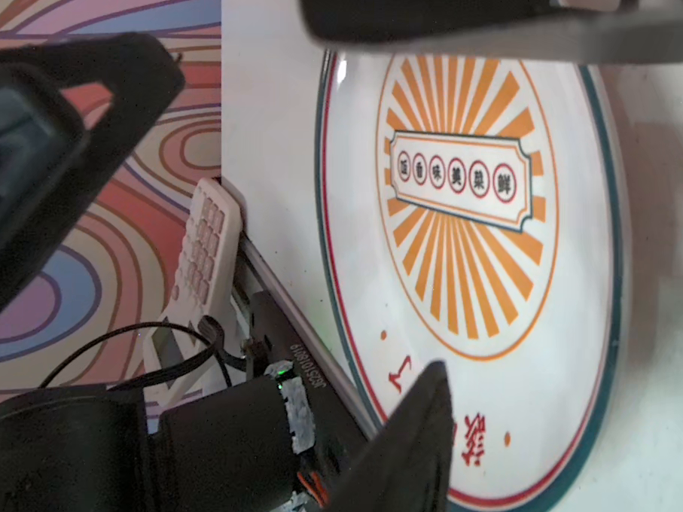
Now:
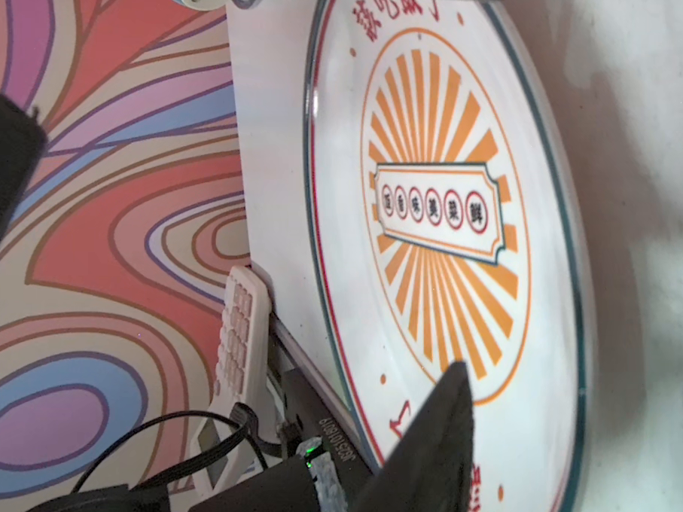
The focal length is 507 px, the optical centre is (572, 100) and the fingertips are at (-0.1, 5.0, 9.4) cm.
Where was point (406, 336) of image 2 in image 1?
[411, 294]
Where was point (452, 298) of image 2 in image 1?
[468, 261]
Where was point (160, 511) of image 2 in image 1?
[136, 412]
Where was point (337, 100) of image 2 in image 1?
[359, 68]
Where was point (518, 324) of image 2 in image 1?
[539, 287]
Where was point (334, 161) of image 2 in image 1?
[348, 124]
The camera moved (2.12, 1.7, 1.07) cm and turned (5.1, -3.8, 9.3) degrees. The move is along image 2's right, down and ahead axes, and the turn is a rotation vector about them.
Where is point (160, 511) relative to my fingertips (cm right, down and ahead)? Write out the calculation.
Match in image 1: (136, 412)
Lens distortion: small
With the camera's turn undone = (136, 412) rotated by (-5.1, 3.8, -9.3) degrees = (224, 526)
Parallax in x = 224 - 160 = 64 px
Pixels from centre = 224 - 572 = -348 px
Depth = (focal length * move right - pixels from centre * move ahead) / parallax = (507 * 2.12 - (-348) * 1.07) / 64 = (1074.84 - (-372.36)) / 64 = 1447.2 / 64 = 22.6 cm
Right of the camera: about -18.4 cm
Down from the camera: about 17.3 cm
From the fingertips = (right, down, depth) - fingertips = (-18.4, 17.3, 22.6) - (-0.1, 5.0, 9.4) = (-18.3, 12.3, 13.2) cm
Is that point where the fingertips would close? no
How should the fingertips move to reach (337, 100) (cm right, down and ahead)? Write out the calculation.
Match in image 1: (359, 68)
Lens distortion: small
With the camera's turn undone = (359, 68) rotated by (-5.1, 3.8, -9.3) degrees = (398, 145)
Parallax in x = 398 - 337 = 61 px
Pixels from centre = 398 - 572 = -174 px
Depth = (focal length * move right - pixels from centre * move ahead) / parallax = (507 * 2.12 - (-174) * 1.07) / 61 = (1074.84 - (-186.18)) / 61 = 1261.02 / 61 = 20.7 cm
Right of the camera = (x - centre x) * depth / focal length = (337 - 572) * 20.7 / 507 = -9.6 cm
Down from the camera = (y - centre y) * depth / focal length = (100 - 100) * 20.7 / 507 = 0.0 cm
From the fingertips = (right, down, depth) - fingertips = (-9.6, 0.0, 20.7) - (-0.1, 5.0, 9.4) = (-9.5, -5.0, 11.3) cm
Is that point where the fingertips would close? no
